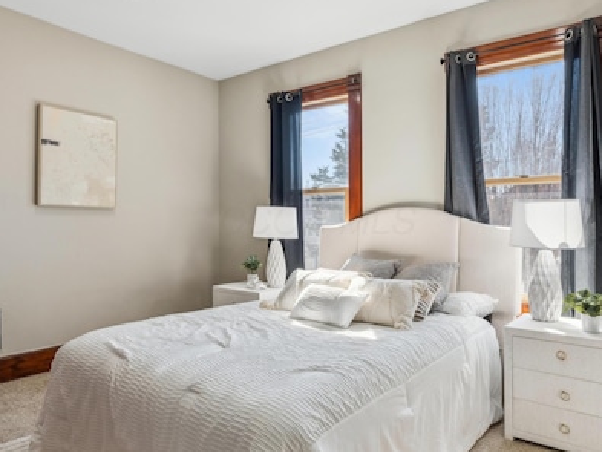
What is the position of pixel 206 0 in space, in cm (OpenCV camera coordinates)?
(-63, -151, 308)

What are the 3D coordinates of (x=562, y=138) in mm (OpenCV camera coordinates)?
(1561, -520, 2668)

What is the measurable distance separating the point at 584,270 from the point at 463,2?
73.8 inches

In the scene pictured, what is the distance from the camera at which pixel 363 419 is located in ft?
4.91

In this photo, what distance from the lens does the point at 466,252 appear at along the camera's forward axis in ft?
9.56

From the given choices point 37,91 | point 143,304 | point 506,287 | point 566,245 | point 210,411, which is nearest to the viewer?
point 210,411

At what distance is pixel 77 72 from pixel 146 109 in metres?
0.63

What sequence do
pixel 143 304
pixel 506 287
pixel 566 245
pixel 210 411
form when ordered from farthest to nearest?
pixel 143 304
pixel 506 287
pixel 566 245
pixel 210 411

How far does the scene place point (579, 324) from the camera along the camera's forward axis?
237cm

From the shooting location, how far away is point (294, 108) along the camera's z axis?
403cm

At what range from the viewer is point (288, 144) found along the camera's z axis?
4067 millimetres

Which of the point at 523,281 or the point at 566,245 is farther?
the point at 523,281

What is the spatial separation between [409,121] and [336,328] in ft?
5.76

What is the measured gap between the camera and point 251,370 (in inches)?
64.1

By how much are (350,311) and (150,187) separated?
2.56 meters

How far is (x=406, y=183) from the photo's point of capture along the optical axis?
335 centimetres

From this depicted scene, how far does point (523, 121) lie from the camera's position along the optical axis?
9.49 feet

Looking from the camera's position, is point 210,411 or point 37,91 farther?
point 37,91

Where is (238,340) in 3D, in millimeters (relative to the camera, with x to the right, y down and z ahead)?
(-269, 497, 2008)

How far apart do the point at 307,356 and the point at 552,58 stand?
239cm

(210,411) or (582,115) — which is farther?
(582,115)

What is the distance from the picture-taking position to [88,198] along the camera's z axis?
3.71 metres

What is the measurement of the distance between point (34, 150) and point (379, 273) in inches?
105
